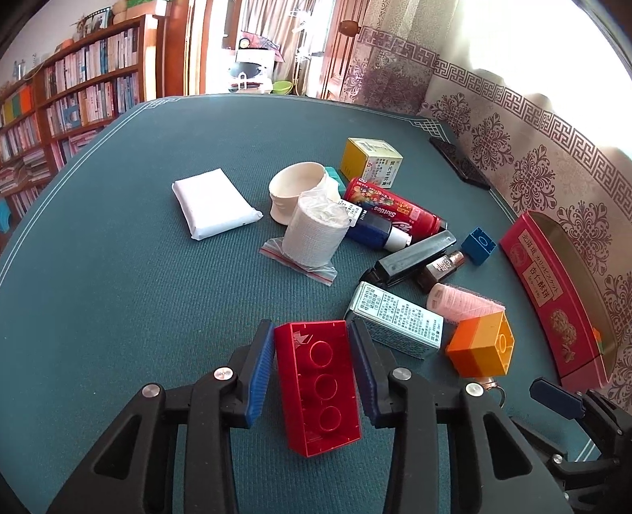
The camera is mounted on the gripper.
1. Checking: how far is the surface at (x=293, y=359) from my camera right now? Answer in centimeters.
10.3 cm
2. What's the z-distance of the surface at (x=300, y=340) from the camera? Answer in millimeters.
109 mm
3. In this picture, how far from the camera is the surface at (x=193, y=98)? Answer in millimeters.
417 mm
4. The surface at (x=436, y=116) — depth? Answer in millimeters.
537 mm
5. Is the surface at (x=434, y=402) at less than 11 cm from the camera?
Yep
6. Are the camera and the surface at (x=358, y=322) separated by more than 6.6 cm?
Yep
